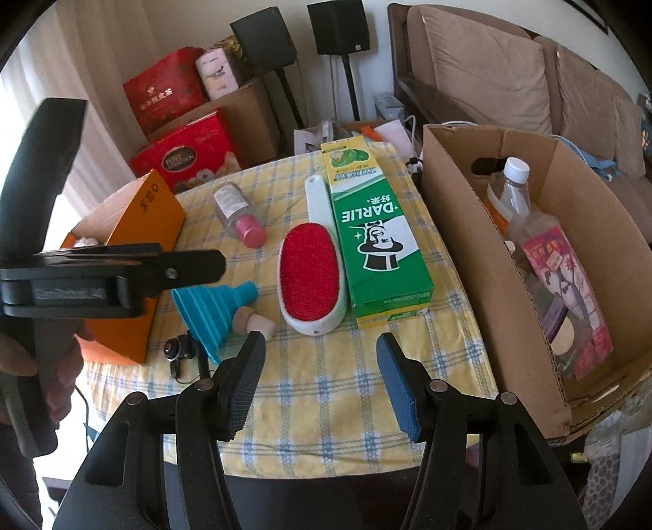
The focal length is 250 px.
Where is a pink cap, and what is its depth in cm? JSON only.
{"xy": [252, 234], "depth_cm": 25.1}
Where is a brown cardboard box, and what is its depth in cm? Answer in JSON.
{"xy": [444, 172], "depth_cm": 22.4}
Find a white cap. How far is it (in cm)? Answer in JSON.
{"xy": [517, 170], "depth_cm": 18.5}
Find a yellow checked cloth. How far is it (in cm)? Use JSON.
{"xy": [320, 414], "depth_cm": 15.6}
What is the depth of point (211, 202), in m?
0.350
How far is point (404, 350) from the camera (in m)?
0.172
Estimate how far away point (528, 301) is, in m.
0.109
